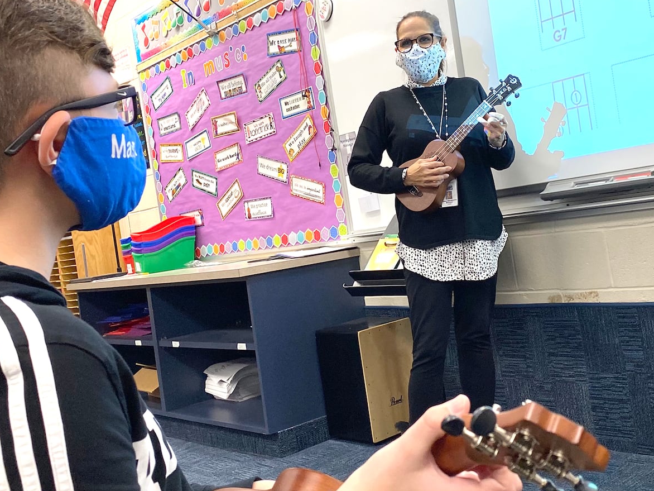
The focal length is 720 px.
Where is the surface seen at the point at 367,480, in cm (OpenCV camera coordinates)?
(3, 20, 60)

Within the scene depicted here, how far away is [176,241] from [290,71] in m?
1.21

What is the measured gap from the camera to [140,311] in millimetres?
4286

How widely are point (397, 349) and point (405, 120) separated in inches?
40.0

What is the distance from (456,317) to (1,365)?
2.11m

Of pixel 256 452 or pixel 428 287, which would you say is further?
pixel 256 452

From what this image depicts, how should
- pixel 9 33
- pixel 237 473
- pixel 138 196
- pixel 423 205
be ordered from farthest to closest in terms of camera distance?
1. pixel 237 473
2. pixel 423 205
3. pixel 138 196
4. pixel 9 33

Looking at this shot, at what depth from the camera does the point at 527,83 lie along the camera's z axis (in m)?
2.57

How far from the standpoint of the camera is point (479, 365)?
2448 millimetres

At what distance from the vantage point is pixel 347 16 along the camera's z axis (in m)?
3.18

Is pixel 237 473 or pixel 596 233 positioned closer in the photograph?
pixel 596 233

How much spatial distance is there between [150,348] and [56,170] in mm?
3666

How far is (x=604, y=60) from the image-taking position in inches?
93.0

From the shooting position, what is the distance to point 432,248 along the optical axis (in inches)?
96.2

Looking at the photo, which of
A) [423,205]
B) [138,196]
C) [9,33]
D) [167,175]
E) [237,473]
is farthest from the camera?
[167,175]

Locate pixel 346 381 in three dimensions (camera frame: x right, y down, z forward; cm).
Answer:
(8, 57, 302)

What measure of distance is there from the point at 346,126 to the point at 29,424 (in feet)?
9.36

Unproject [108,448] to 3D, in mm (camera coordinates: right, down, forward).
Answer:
(-168, 156, 547)

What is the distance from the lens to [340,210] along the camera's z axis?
133 inches

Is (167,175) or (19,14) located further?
(167,175)

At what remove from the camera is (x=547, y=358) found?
260 cm

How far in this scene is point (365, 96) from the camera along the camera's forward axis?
316cm

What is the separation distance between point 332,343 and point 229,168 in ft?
4.53
